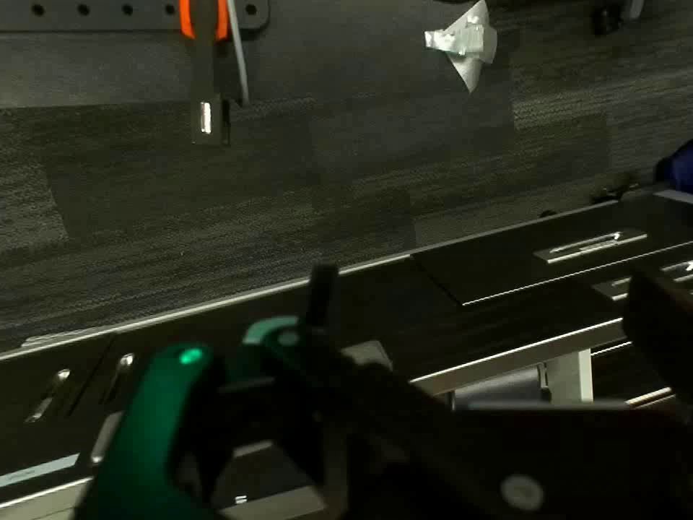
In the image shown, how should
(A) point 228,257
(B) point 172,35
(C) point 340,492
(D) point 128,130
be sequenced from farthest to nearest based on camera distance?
1. (A) point 228,257
2. (D) point 128,130
3. (B) point 172,35
4. (C) point 340,492

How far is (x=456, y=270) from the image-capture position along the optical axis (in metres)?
0.970

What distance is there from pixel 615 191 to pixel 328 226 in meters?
0.703

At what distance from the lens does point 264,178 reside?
3.891 ft

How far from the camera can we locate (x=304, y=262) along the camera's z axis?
49.48 inches

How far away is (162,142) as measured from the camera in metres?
1.137

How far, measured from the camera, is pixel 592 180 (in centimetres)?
129.0

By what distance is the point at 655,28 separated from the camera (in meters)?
1.213

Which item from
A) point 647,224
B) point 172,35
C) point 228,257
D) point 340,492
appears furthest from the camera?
point 228,257

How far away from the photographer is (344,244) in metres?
1.255

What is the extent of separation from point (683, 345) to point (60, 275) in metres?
1.272

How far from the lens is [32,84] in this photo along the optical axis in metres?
0.386

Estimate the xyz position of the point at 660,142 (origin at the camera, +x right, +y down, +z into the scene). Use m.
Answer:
(0.797, -0.299, 1.289)

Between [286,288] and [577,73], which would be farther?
[577,73]

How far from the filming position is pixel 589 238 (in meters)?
0.964

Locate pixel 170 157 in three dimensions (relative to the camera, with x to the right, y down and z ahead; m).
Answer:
(-0.368, -0.214, 1.148)

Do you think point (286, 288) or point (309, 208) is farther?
point (309, 208)

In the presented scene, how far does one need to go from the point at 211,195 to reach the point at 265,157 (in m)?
0.143

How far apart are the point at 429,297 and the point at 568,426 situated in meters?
0.809

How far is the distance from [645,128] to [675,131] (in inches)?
3.43

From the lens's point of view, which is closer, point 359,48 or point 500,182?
point 359,48

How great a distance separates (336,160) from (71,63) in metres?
0.832

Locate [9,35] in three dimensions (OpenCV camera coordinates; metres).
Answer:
(-0.225, -0.151, 0.376)
